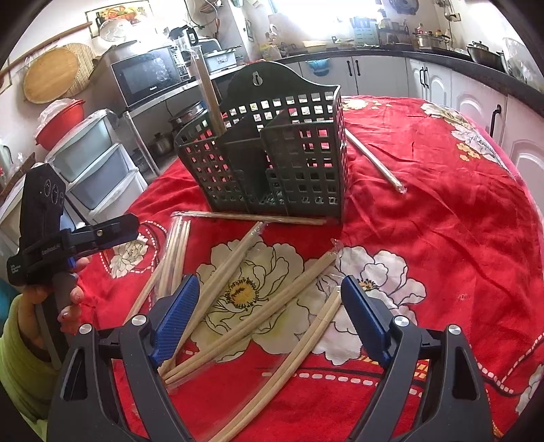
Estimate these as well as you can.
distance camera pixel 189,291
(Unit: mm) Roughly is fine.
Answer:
100 mm
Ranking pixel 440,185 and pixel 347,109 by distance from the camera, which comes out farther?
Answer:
pixel 347,109
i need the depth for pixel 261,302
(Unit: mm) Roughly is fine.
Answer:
169 mm
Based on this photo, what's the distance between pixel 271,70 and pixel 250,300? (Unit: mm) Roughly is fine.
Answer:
227 mm
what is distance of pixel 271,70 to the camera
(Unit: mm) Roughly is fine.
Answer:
177 mm
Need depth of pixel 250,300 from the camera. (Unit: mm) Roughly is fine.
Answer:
171 mm
